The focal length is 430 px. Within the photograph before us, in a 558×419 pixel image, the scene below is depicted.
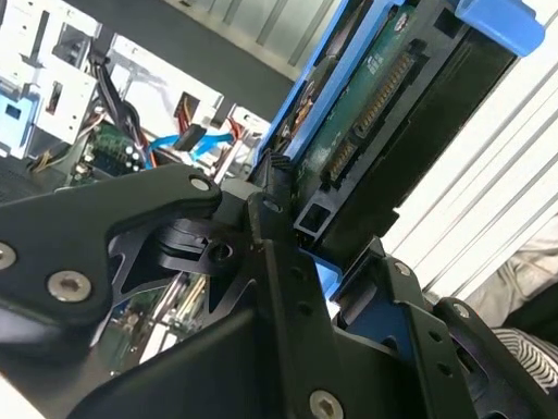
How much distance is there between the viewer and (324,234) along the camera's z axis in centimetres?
12.8

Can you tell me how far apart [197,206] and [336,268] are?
0.166 ft

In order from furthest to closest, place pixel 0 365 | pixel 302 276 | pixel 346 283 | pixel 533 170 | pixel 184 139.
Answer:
pixel 533 170, pixel 184 139, pixel 346 283, pixel 302 276, pixel 0 365

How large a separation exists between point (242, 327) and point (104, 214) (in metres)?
0.034

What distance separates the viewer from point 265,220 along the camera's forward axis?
10.9 centimetres

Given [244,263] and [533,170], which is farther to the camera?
[533,170]

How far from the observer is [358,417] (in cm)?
6.4

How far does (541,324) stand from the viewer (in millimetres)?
798

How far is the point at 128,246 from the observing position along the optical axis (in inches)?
3.66

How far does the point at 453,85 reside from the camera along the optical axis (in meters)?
0.105

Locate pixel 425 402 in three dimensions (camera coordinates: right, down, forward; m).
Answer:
(0.025, 0.033, 0.073)

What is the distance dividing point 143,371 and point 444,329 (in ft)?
0.221

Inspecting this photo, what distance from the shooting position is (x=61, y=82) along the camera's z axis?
0.327 m

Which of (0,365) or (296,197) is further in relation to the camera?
(296,197)

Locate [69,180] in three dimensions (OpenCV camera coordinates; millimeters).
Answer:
(-258, -36, 533)

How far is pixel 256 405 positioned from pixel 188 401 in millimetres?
11

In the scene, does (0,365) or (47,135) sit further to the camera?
(47,135)

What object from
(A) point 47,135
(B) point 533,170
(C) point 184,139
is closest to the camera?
(C) point 184,139

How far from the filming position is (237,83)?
309mm

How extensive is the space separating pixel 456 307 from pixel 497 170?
45.1 cm

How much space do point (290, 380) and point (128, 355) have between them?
56.6cm

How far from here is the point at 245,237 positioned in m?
0.111

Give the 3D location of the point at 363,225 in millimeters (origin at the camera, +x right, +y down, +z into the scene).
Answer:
(25, 5, 127)
